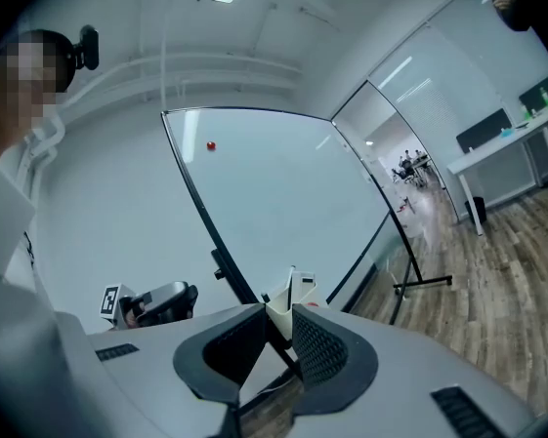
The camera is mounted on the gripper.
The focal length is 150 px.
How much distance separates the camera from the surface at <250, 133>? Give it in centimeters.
60.1 cm
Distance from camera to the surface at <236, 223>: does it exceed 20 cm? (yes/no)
yes
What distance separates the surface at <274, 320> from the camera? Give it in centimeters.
30.7 cm
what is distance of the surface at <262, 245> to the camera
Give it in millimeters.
431 mm
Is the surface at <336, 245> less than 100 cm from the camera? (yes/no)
yes
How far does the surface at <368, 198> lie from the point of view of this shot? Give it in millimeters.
850 mm
